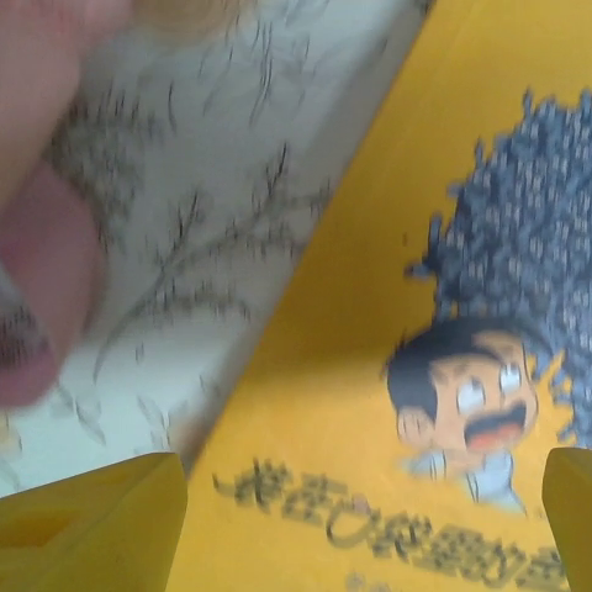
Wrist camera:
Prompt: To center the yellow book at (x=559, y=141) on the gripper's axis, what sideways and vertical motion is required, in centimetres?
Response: Right 4.8 cm and up 5.5 cm.

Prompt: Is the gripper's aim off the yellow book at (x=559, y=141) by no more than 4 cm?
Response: No.

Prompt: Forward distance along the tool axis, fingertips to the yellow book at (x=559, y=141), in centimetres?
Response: 5.5 cm.

